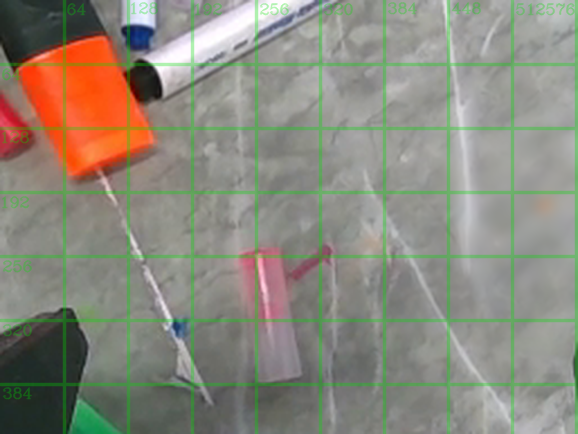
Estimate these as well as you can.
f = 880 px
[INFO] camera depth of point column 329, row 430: 11 inches.
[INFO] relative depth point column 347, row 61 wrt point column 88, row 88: 2 inches.
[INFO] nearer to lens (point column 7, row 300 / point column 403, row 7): Point column 7, row 300.
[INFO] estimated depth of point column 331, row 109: 11 inches.
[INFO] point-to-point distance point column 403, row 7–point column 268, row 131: 3 inches.
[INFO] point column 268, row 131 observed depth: 11 inches.
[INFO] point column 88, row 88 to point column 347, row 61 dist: 3 inches.
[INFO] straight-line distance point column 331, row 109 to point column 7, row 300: 4 inches.
